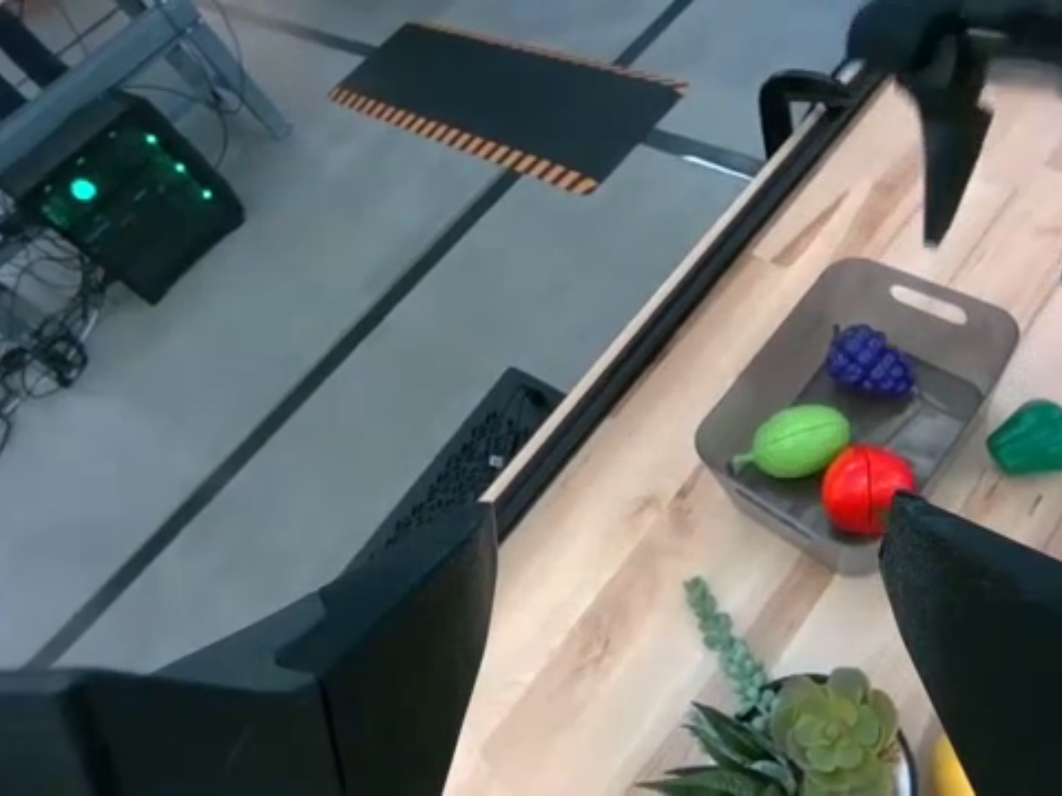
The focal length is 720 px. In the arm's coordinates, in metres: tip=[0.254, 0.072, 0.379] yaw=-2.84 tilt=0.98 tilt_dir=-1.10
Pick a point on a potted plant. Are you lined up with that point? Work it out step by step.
Potted plant: at (810, 741)
Spot straight below the gripper: below the picture
Offset right in the picture ~ 0.013 m
Offset up in the picture ~ 0.021 m
Picture right, in the arm's axes = (cos(yaw), sin(yaw)) = (cos(-2.84), sin(-2.84)) = (-0.955, -0.297)
Picture up, in the arm's axes = (-sin(yaw), cos(yaw)) = (0.297, -0.955)
Move = offset right * picture right + offset up * picture up = 0.013 * (-0.955, -0.297) + 0.021 * (0.297, -0.955) = (-0.006, -0.024) m
Target = tip + move = (0.254, 0.072) + (-0.006, -0.024) = (0.248, 0.048) m
Length of the move = sqrt((-0.006)**2 + (-0.024)**2) = 0.025 m
Lined up (within 0.02 m)? 0.025 >= 0.02, so no
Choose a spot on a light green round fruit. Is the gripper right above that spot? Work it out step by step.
Light green round fruit: at (804, 434)
Spot straight below the gripper: below the picture
Offset right in the picture ~ 0.037 m
Offset up in the picture ~ 0.219 m
Picture right, in the arm's axes = (cos(yaw), sin(yaw)) = (cos(-2.84), sin(-2.84)) = (-0.955, -0.297)
Picture up, in the arm's axes = (-sin(yaw), cos(yaw)) = (0.297, -0.955)
Move = offset right * picture right + offset up * picture up = 0.037 * (-0.955, -0.297) + 0.219 * (0.297, -0.955) = (0.030, -0.220) m
Target = tip + move = (0.254, 0.072) + (0.030, -0.220) = (0.284, -0.148) m
Length of the move = sqrt(0.030**2 + (-0.220)**2) = 0.222 m
Lined up (within 0.02 m)? 0.222 >= 0.02, so no
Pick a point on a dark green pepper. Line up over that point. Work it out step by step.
Dark green pepper: at (1036, 441)
Spot straight below the gripper: below the picture
Offset right in the picture ~ 0.179 m
Offset up in the picture ~ 0.195 m
Picture right, in the arm's axes = (cos(yaw), sin(yaw)) = (cos(-2.84), sin(-2.84)) = (-0.955, -0.297)
Picture up, in the arm's axes = (-sin(yaw), cos(yaw)) = (0.297, -0.955)
Move = offset right * picture right + offset up * picture up = 0.179 * (-0.955, -0.297) + 0.195 * (0.297, -0.955) = (-0.113, -0.239) m
Target = tip + move = (0.254, 0.072) + (-0.113, -0.239) = (0.141, -0.167) m
Length of the move = sqrt((-0.113)**2 + (-0.239)**2) = 0.264 m
Already lined up (within 0.02 m)? 0.264 >= 0.02, so no
